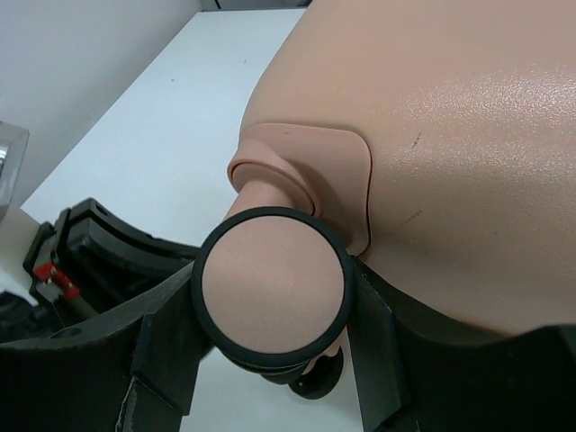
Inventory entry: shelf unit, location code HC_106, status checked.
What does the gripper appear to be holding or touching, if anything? A round-ended, skin-toned part with a black rim
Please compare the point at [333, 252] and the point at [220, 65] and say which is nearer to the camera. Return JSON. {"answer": "point at [333, 252]"}
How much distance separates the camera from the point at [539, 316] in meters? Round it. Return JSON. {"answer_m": 0.13}
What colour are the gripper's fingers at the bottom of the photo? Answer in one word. Black
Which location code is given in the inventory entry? The location code is HC_106.
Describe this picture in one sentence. Black gripper fingers are around a round-ended part with a black rim, next to a large, smooth tan object above a pale surface.
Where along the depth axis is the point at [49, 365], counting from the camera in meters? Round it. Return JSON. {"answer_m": 0.05}
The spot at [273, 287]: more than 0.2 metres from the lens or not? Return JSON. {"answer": false}
